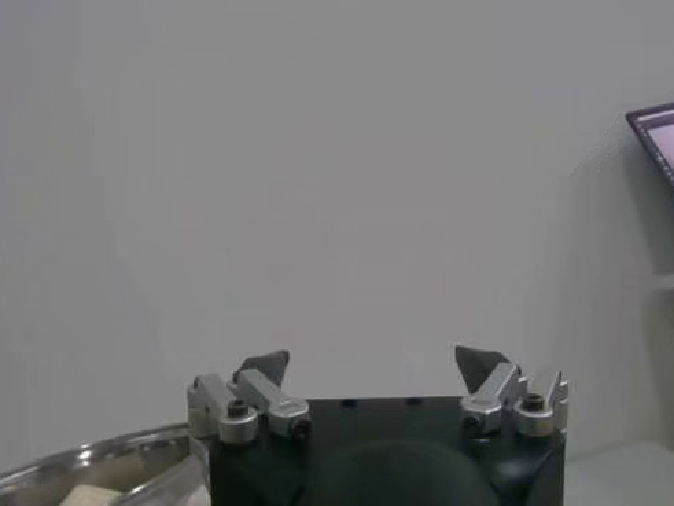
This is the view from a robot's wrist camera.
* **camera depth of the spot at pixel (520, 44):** 66.1 centimeters
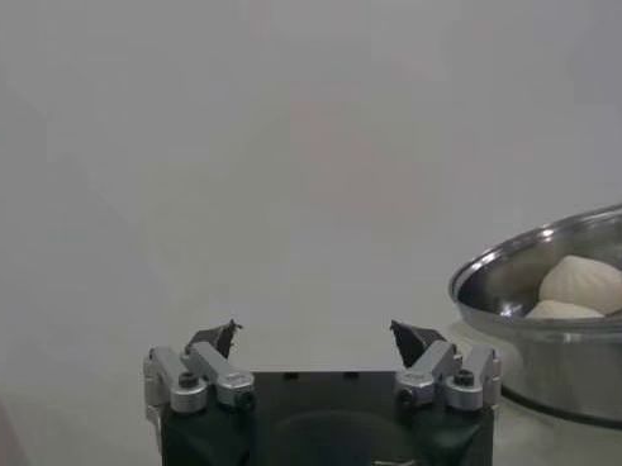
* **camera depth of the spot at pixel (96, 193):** 58.0 centimeters
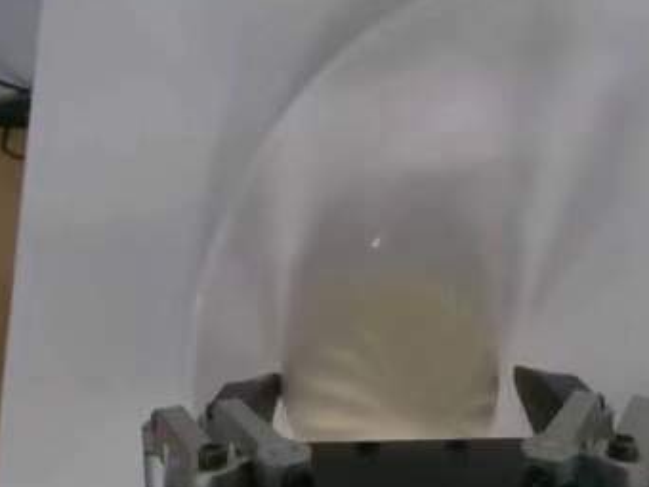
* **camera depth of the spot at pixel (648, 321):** 24.0 centimeters
